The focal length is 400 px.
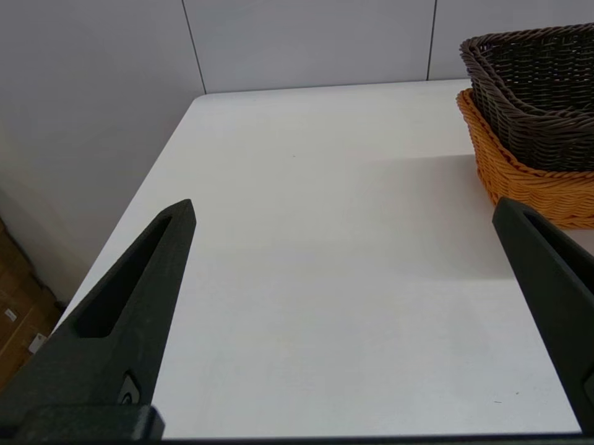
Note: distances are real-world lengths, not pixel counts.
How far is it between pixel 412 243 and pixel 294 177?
0.177m

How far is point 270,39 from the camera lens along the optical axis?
0.670m

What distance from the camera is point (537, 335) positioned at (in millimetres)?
301

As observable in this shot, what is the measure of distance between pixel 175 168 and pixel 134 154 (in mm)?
362

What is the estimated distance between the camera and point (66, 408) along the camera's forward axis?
6.1 centimetres

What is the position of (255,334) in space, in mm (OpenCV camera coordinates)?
(-34, 93, 331)

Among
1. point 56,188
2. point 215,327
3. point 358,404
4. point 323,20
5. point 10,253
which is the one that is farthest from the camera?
point 10,253

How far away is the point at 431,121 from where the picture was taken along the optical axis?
0.582m

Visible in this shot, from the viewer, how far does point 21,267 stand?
1188mm

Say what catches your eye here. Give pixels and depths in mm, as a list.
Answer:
- stacked baskets [586, 123]: 297 mm

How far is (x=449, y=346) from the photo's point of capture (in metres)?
0.302

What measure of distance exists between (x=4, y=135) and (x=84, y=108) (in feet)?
0.684

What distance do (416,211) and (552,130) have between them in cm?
15.8

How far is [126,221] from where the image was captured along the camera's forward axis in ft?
1.529

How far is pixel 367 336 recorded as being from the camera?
12.50 inches

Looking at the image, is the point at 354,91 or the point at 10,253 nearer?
the point at 354,91

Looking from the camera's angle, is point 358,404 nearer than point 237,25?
Yes

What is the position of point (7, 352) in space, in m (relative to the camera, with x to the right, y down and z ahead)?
(-0.790, 0.357, 1.129)
